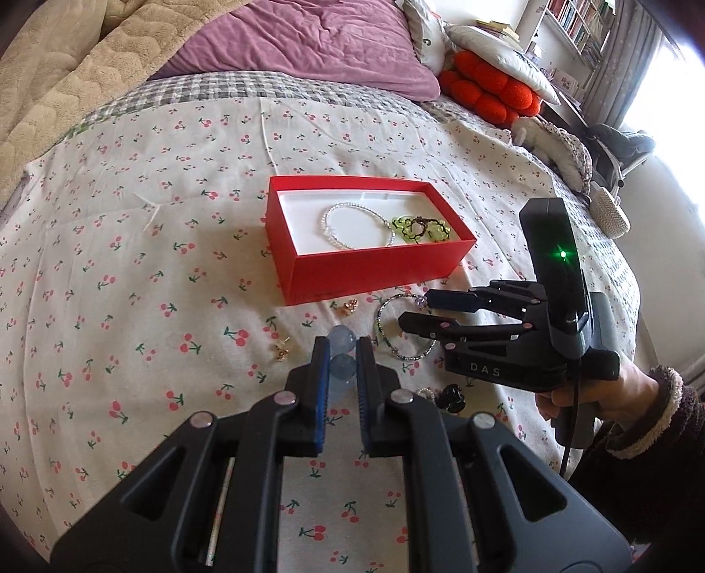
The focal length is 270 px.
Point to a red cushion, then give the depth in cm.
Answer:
[489,88], 66.2 cm

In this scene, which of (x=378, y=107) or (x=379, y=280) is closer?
(x=379, y=280)

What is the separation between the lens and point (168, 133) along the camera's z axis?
0.882 feet

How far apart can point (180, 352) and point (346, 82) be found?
2.218 ft

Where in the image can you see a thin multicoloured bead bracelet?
(380, 318)

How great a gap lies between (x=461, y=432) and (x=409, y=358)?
0.152m

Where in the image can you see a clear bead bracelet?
(324, 222)

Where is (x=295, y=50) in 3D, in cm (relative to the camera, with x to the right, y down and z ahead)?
(-10.6, -53.0, 45.9)

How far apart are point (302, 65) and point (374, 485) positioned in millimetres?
729

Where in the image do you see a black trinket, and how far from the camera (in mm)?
(454, 396), 193 mm

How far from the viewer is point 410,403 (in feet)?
0.243

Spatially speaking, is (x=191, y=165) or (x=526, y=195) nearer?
(x=191, y=165)

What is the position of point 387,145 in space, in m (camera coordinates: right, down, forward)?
(0.077, -0.222, 0.412)

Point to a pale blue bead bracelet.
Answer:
(344, 338)

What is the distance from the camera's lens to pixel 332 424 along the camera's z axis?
16.6 centimetres

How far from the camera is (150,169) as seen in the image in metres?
0.235

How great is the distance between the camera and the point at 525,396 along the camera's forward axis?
209mm

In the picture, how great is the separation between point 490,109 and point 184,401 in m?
1.078

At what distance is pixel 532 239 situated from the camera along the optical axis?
11.6 centimetres

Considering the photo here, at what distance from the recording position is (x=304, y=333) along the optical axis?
20.0cm

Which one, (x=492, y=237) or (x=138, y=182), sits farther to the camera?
(x=492, y=237)

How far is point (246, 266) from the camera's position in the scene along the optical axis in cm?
22.1

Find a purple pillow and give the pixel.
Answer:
[308, 39]
